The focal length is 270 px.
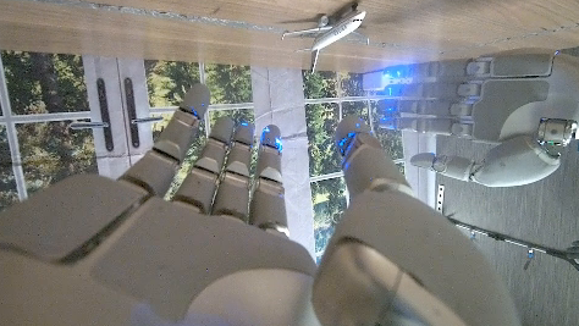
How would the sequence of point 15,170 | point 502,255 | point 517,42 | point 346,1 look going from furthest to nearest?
point 502,255, point 517,42, point 15,170, point 346,1

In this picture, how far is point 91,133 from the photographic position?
1.562 ft

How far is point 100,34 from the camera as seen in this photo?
34.8cm

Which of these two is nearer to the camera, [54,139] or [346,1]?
[346,1]

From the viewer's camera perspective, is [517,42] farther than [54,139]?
Yes

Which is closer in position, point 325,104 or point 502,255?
point 325,104

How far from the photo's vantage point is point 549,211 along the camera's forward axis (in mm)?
1607

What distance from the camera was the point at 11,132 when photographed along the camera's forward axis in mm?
420

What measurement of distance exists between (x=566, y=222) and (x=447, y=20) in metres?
1.81

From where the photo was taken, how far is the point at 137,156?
51.8 cm

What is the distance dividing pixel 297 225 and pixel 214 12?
54.3cm

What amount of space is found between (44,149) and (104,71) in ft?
0.53

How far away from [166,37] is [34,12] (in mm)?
144

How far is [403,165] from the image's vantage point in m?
0.93

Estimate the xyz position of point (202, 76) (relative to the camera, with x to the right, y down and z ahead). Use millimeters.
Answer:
(-188, -172, 568)

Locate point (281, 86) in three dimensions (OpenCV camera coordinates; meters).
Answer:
(-0.022, -0.178, 0.673)

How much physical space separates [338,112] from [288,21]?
47.0 centimetres

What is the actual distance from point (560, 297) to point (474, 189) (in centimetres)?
64.4

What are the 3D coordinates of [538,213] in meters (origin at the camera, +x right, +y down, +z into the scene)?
(1.383, 0.254, 1.635)

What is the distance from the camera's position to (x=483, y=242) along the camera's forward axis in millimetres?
1828

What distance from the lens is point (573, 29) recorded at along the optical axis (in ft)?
1.50

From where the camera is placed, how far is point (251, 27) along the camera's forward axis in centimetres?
35.1

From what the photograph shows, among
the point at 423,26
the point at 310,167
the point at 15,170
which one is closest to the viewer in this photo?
the point at 423,26
